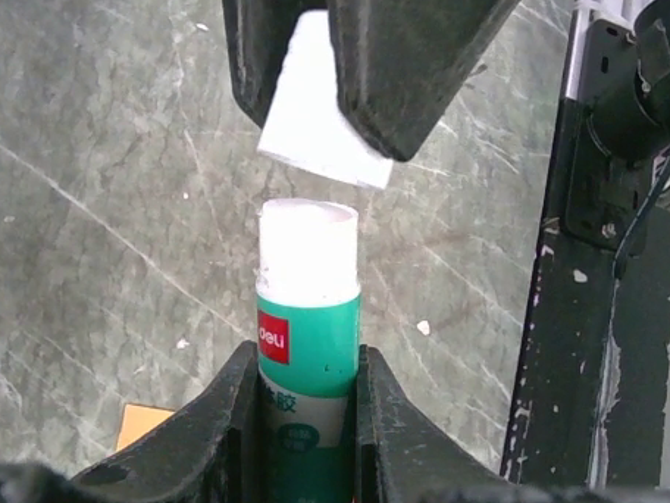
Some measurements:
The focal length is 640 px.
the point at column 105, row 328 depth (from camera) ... 38.7 cm.
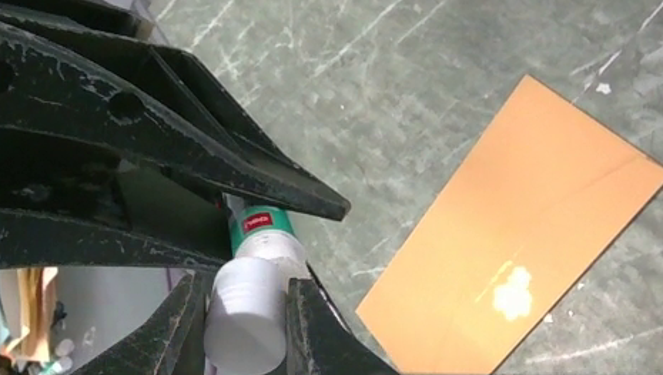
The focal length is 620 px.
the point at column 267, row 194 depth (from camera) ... 17.9 cm.
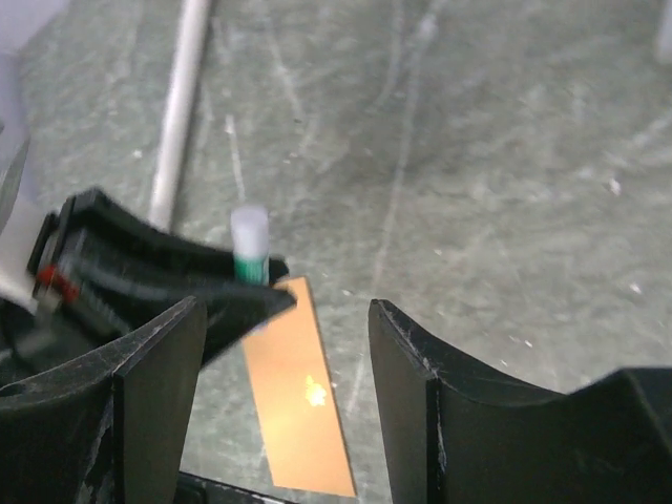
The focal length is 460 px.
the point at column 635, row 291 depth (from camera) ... 31.2 cm.
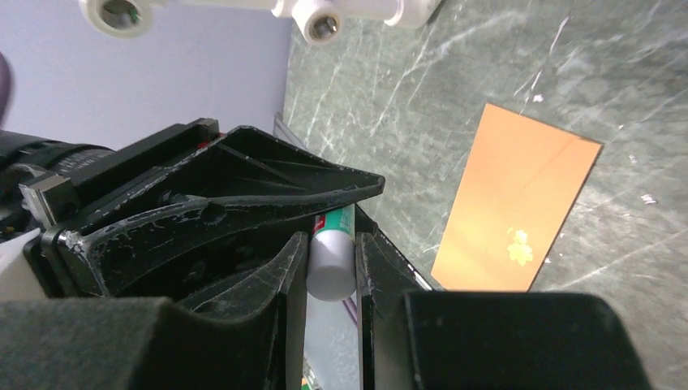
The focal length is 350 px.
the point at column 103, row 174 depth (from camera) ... 12.6 cm.
